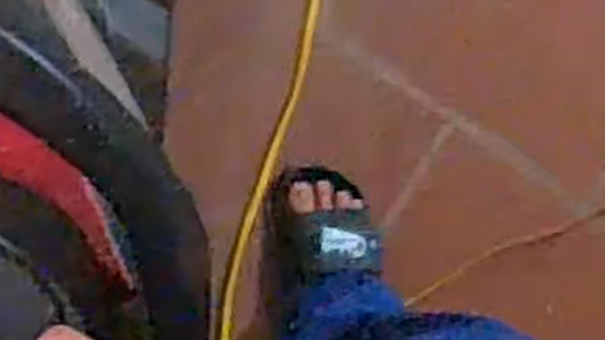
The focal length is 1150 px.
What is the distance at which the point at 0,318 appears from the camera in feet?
1.562

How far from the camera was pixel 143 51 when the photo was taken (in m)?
0.671

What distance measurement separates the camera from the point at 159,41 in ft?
2.205

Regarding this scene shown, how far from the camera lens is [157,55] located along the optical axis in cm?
67.4

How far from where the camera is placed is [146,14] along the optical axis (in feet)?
2.201
